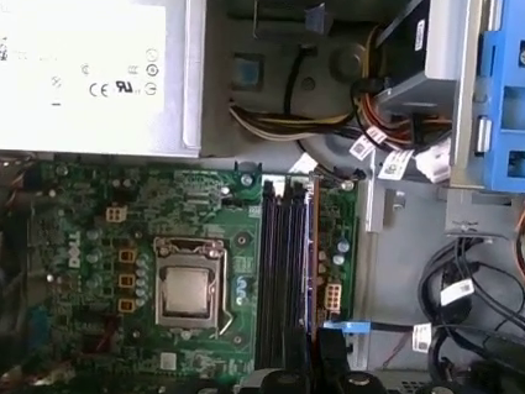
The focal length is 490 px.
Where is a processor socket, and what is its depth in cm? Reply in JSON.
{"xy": [190, 263], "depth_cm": 35.2}
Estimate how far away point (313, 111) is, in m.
0.353
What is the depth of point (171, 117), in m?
0.203
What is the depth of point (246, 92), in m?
0.350
